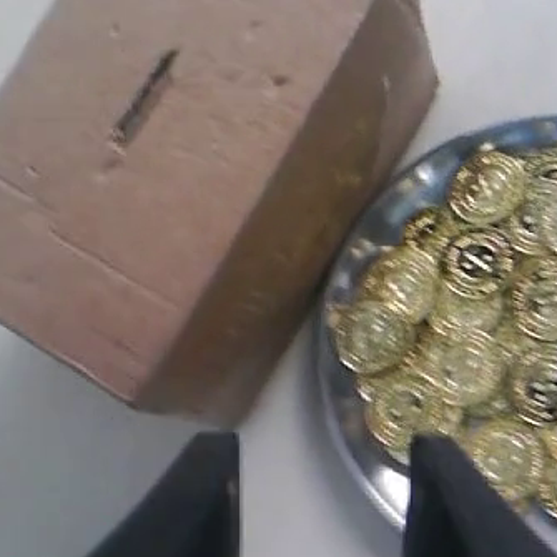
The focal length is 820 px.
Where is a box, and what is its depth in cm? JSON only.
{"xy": [177, 148], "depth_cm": 30.9}
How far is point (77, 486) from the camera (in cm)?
40.3
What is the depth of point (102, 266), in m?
0.305
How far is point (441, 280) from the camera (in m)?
0.369
